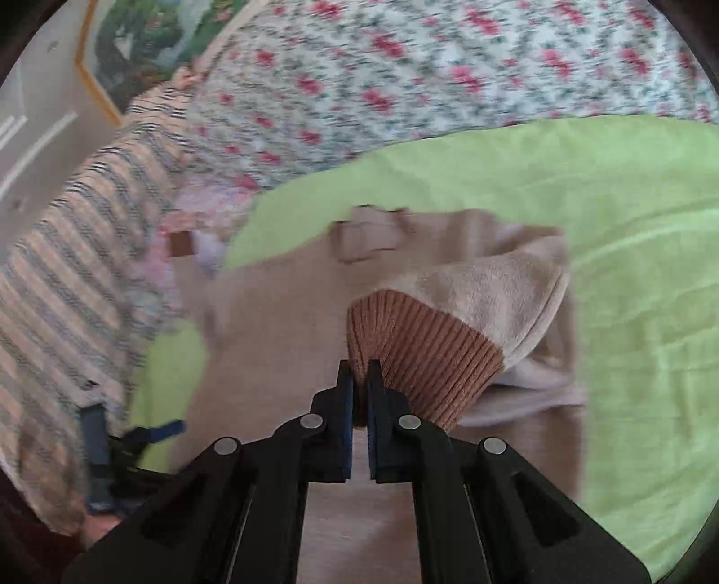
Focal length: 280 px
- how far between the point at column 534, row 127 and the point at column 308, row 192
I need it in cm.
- 41.5 centimeters.
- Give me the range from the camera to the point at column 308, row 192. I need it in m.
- 0.505 meters.
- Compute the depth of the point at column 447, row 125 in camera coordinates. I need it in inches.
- 13.9 inches.
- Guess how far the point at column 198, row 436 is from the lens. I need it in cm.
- 26.6 centimeters.
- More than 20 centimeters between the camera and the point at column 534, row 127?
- Yes.
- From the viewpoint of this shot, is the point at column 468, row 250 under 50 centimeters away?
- Yes.
